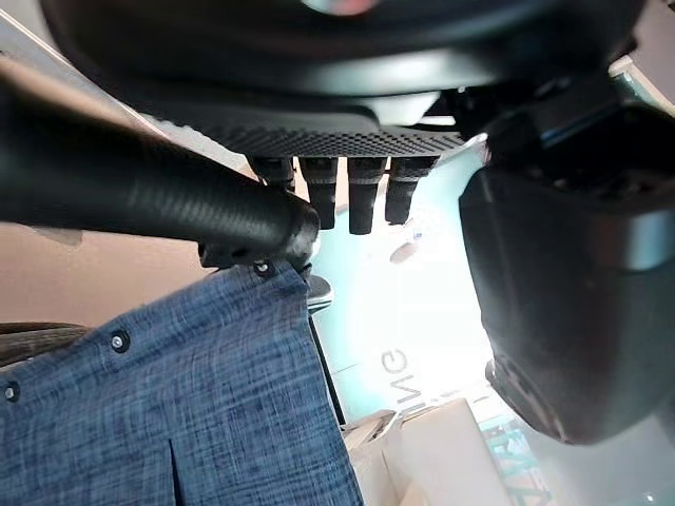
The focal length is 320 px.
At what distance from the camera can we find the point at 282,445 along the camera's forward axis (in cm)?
16.8

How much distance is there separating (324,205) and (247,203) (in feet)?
0.17

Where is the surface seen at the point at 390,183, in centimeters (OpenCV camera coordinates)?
(1.6, -3.4, 13.4)

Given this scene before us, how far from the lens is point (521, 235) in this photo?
5.9 cm

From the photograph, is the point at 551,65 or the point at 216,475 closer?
the point at 551,65

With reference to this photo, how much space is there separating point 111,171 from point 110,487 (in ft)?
0.74

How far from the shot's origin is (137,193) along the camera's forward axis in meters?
0.07

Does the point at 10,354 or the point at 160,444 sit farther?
the point at 10,354

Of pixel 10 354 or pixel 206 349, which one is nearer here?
pixel 206 349

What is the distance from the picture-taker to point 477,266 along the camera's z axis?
7.1cm

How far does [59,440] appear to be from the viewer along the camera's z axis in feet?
0.71

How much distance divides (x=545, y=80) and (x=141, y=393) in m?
0.25

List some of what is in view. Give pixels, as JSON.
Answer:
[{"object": "black handle", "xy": [149, 194]}]

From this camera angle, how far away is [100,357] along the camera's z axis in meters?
0.22

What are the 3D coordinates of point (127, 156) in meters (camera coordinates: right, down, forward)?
(-0.047, -0.022, 0.066)

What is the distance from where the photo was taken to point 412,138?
0.07m

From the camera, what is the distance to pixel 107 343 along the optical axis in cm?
22.5

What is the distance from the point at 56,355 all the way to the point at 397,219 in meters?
0.27
